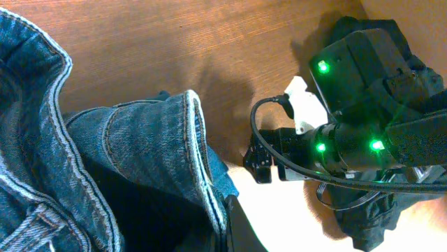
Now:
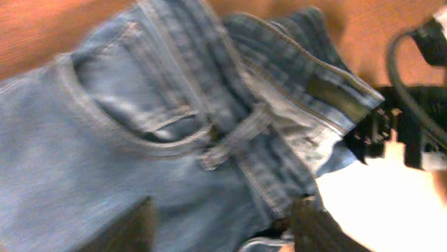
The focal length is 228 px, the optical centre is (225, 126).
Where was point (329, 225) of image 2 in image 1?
on the gripper
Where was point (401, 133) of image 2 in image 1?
moved
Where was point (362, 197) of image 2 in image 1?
[254, 227]
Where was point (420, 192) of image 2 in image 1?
[300, 218]
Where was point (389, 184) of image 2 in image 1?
[275, 214]
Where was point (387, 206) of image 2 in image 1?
[276, 232]
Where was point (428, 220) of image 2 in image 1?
[310, 241]
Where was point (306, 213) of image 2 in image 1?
on the gripper
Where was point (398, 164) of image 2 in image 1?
[280, 197]
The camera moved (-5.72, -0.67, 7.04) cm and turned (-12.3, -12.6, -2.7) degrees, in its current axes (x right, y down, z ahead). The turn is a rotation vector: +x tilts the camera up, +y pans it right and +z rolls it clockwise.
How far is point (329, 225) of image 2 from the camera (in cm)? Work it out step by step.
Same point in image 1: it moves with the camera, so can't triangulate
Depth ≈ 6.7 cm
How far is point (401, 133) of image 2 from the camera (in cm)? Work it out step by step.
Same point in image 1: it moved, so can't triangulate
Depth ≈ 18.0 cm
